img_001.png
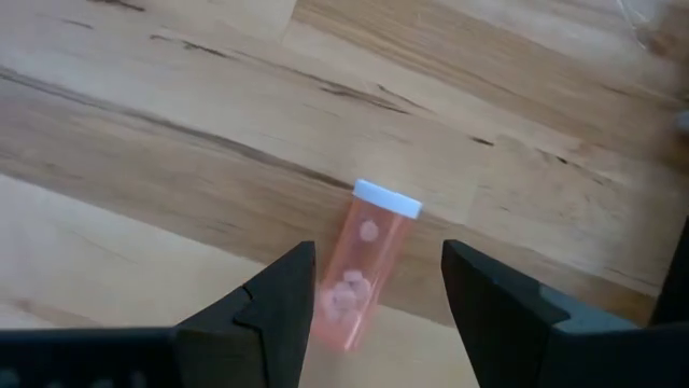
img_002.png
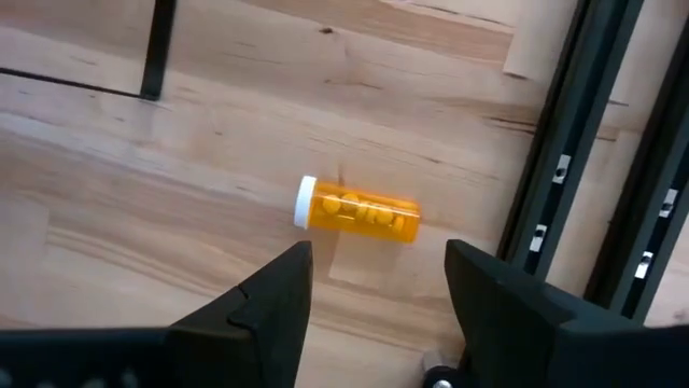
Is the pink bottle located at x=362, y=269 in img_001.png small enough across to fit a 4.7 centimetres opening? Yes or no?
yes
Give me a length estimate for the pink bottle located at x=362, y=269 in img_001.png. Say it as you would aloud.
seven centimetres
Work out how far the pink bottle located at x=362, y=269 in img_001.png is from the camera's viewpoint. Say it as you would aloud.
fifteen centimetres
